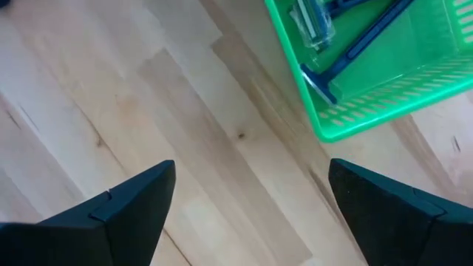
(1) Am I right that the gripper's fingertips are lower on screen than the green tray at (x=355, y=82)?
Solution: yes
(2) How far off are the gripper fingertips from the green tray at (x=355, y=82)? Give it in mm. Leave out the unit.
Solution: 132
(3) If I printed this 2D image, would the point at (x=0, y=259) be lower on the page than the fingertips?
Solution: yes
